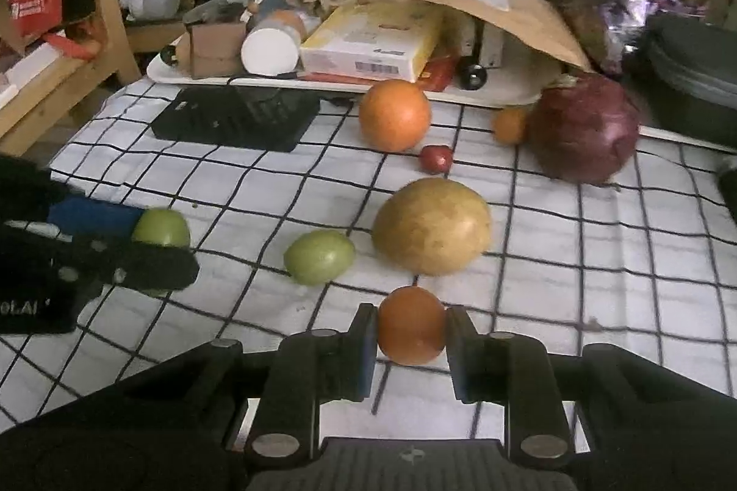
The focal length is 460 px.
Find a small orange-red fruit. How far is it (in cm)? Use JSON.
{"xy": [412, 324], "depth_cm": 13.6}
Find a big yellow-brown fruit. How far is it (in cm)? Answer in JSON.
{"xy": [430, 235], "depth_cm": 22.3}
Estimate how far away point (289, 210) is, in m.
0.29
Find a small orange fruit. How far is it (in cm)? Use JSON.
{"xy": [509, 124], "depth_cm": 32.7}
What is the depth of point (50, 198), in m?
0.15
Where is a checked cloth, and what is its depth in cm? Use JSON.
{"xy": [632, 268], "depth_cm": 25.0}
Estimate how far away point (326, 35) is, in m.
0.40
